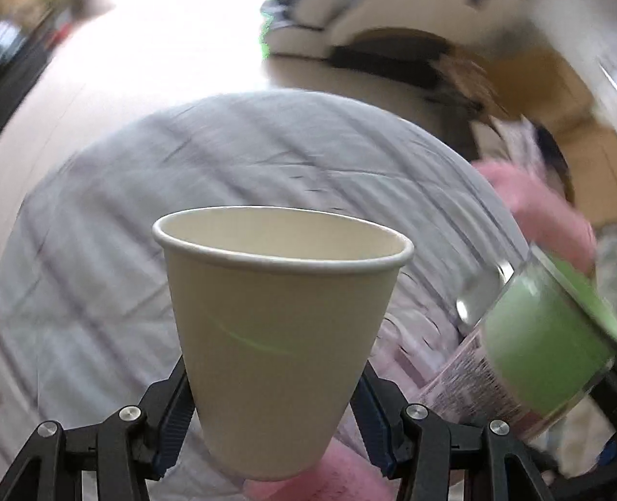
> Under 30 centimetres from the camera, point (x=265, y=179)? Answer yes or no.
Yes.
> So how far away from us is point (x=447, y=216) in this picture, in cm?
I'd estimate 22.2 centimetres.
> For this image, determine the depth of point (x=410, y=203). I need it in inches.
8.4 inches from the camera.
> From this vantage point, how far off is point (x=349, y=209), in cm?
Point (x=349, y=209) sits about 19.4 centimetres away.
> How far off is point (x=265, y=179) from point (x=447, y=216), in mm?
~145 millimetres
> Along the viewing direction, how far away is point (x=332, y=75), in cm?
That's 139.7 centimetres.
